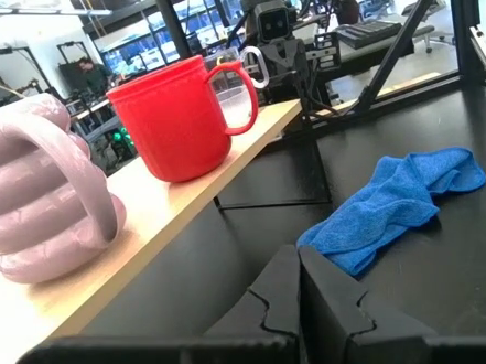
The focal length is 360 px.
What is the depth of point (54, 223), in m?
0.214
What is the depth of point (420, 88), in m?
0.741
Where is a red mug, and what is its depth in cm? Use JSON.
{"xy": [165, 104], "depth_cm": 27.8}
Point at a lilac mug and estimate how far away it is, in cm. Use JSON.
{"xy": [11, 166], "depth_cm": 19.9}
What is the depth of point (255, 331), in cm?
5.8
